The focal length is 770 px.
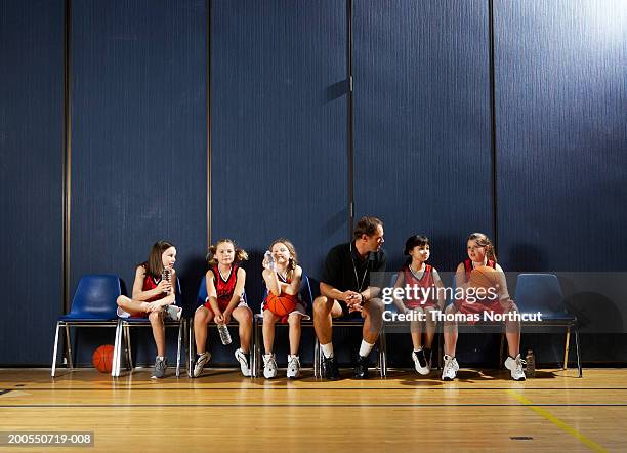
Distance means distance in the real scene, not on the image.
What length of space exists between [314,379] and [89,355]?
2042 mm

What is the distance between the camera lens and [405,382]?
17.4ft

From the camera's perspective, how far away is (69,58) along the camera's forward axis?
652cm

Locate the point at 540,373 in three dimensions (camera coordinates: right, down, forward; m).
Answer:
(1.71, 1.11, 5.82)

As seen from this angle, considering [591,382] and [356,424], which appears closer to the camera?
[356,424]

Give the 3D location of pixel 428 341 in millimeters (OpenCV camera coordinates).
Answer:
(852, 852, 5711)

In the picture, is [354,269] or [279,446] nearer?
[279,446]

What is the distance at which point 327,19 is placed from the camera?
651cm

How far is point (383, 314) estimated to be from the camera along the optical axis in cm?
564

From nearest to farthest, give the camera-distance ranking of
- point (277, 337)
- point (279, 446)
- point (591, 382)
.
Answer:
point (279, 446)
point (591, 382)
point (277, 337)

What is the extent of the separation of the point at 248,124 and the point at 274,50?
66 cm

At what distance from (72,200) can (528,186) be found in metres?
3.80

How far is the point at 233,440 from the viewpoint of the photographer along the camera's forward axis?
10.8ft

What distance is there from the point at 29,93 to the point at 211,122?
1.56 m

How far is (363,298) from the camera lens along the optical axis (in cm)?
555

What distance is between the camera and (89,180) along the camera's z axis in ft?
21.2

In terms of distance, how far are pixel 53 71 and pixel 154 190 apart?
132 centimetres

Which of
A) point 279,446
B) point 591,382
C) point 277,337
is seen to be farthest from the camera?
point 277,337

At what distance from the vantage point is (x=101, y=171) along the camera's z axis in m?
6.47

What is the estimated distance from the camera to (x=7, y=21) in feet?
21.5

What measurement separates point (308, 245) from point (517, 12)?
263cm

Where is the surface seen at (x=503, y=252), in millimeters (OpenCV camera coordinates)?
(1562, 215, 6352)
